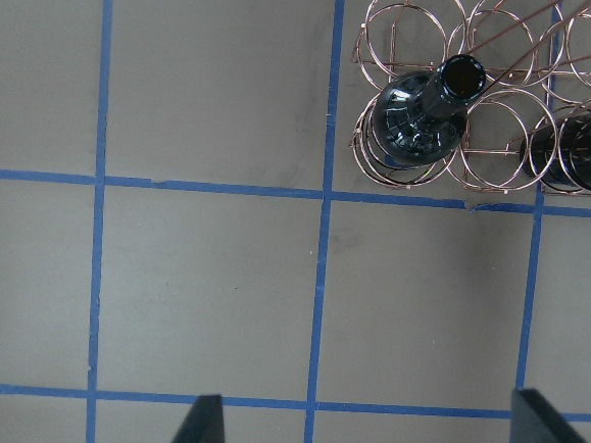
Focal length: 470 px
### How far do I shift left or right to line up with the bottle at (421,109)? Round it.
5 cm to the right.

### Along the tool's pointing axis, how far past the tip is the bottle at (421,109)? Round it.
About 18 cm.

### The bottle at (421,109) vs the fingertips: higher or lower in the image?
Higher.

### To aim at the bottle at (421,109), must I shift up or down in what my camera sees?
Up.

